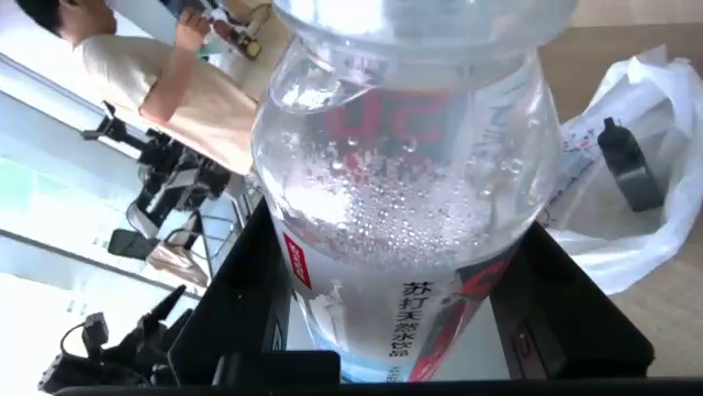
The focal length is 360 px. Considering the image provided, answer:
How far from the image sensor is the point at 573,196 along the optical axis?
49.8cm

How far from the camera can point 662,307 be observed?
0.37m

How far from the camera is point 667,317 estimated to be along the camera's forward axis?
36.3cm

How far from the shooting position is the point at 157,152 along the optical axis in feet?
4.59

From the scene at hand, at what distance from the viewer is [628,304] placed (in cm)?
39.1

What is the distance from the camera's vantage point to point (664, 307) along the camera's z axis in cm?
36.9

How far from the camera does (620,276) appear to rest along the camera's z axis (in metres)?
0.40
